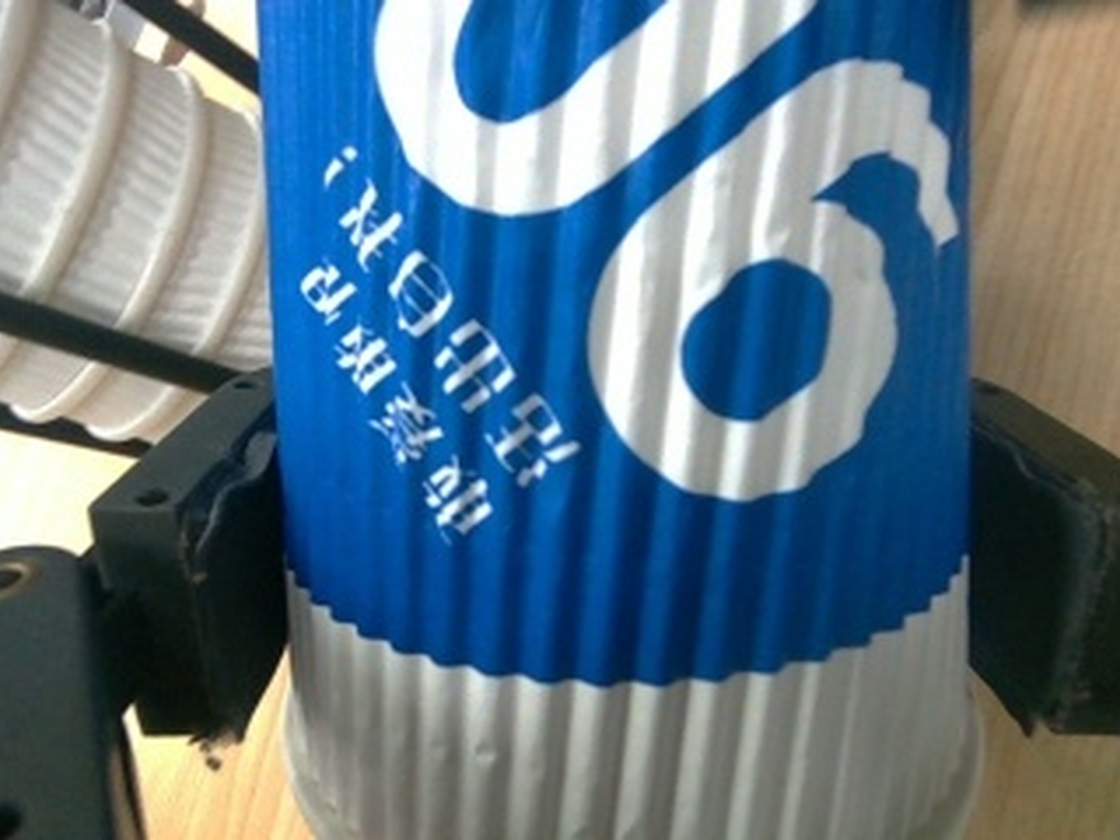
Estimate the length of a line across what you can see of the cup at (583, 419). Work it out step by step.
Physical size ≈ 5.5 cm
Endpoints: (283, 424), (969, 414)
Size in pixels = sqrt((969 - 283)^2 + (424 - 414)^2) = 686 px
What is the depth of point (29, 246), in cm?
12.1
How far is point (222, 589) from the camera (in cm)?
6.6
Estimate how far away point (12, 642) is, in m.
0.056
